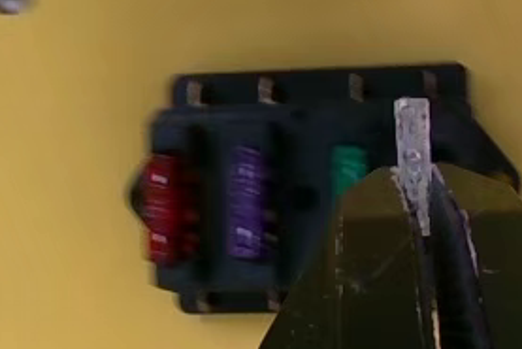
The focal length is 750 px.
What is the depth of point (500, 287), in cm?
6.8
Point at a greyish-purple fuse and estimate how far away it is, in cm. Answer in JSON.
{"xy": [247, 166], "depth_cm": 13.9}
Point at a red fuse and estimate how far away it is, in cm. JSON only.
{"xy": [168, 195], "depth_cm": 14.0}
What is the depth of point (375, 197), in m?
0.084
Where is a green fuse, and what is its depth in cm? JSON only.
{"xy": [347, 161], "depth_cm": 13.9}
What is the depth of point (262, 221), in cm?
13.8
